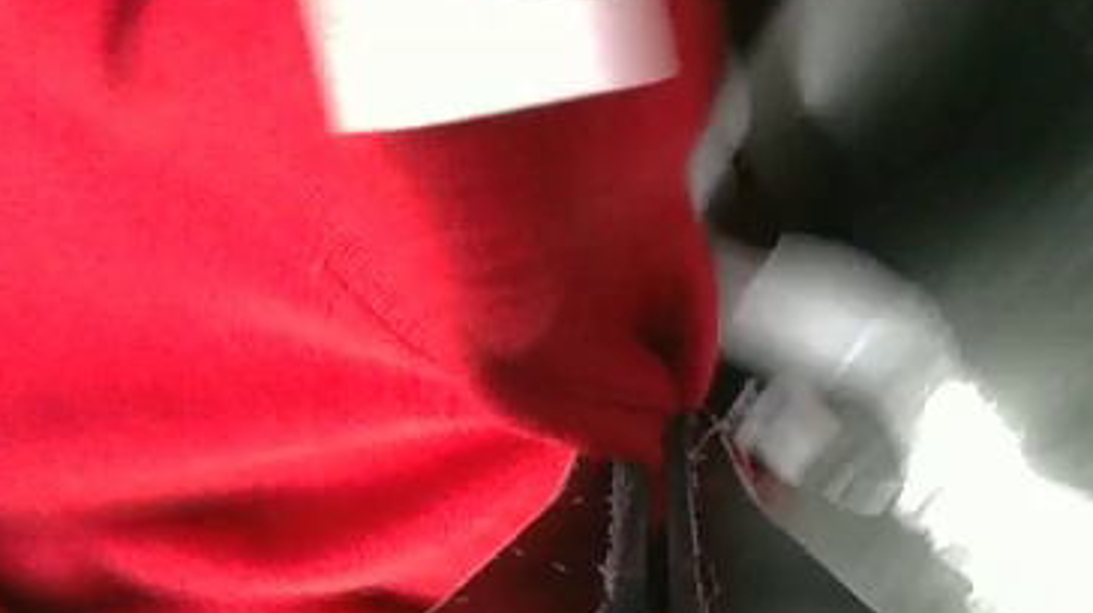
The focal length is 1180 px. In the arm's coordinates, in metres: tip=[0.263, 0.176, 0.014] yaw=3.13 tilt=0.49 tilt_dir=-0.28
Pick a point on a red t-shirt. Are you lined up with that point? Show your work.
Red t-shirt: pixel (82, 344)
Spot straight below the gripper: (682, 400)
Error right in the image ≈ -0.092 m
Error up in the image ≈ -0.012 m (measured in the arm's xy plane; from this camera angle, the point appears above the landing spot)
Image right, in the arm's axes = (cos(yaw), sin(yaw)) = (cos(3.13), sin(3.13)) = (-1.000, 0.012)
Image up, in the arm's axes = (-sin(yaw), cos(yaw)) = (-0.012, -1.000)
Move = error right × image right + error up × image up = -0.092 × (-1.000, 0.012) + (-0.012) × (-0.012, -1.000) = (0.092, 0.011) m
New position = tip + move = (0.263, 0.176) + (0.092, 0.011) = (0.355, 0.187) m
Length of the move = √(0.092² + 0.011²) = 0.093 m
Lined up (within 0.02 m)? 0.093 ≥ 0.02, so no
